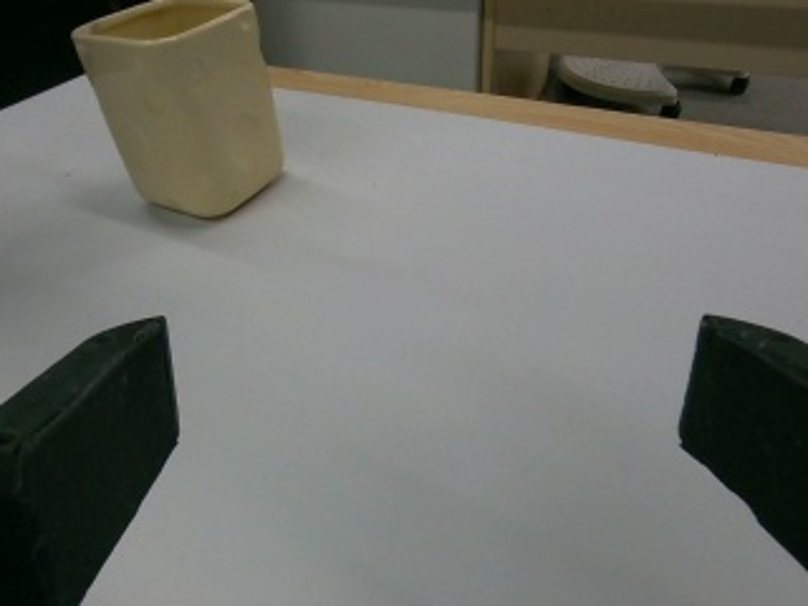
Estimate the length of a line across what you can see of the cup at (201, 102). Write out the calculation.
True span ≈ 9.7 cm
Opposite edges: (113, 133), (268, 79)
Span in pixels = √((268 - 113)² + (133 - 79)²) = 164 px
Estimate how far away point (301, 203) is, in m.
0.353
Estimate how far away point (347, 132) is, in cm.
42.8
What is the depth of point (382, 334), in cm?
25.8
